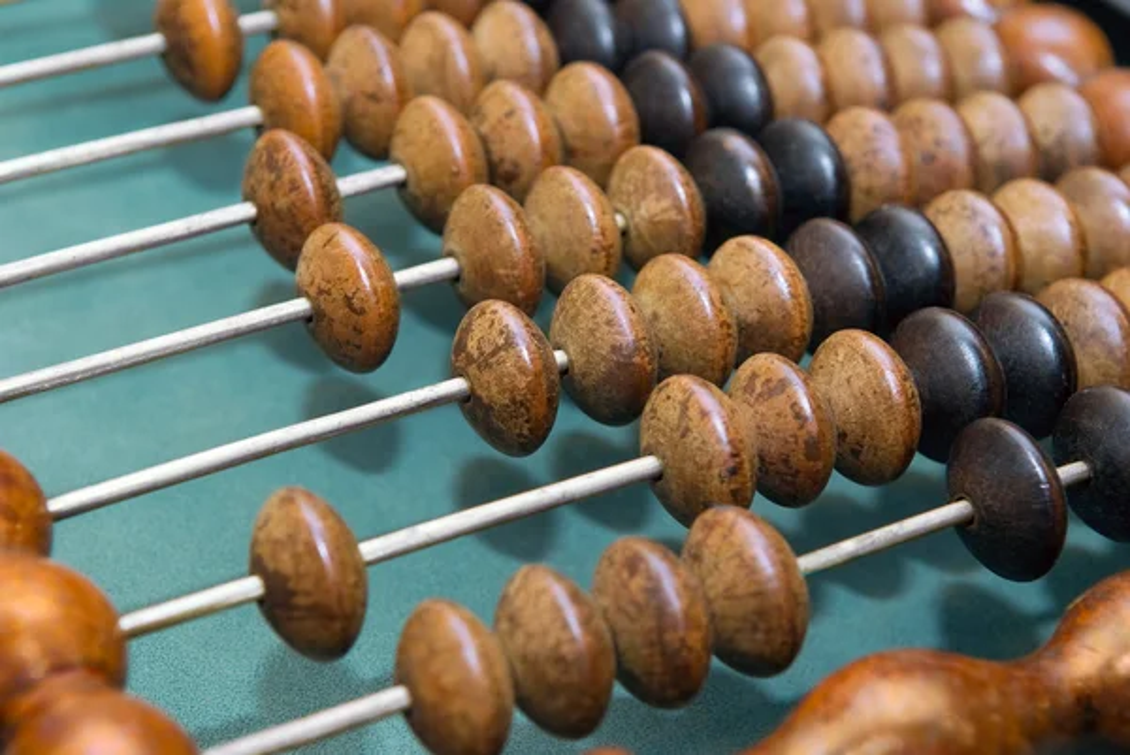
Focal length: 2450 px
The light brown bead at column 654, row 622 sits 336 mm from the camera.
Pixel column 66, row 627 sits 314 mm from the camera.
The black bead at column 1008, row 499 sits 368 mm from the camera.
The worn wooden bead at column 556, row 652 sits 330 mm from the camera.
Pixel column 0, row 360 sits 418 mm from the camera.
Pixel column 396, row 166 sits 423 mm from the camera.
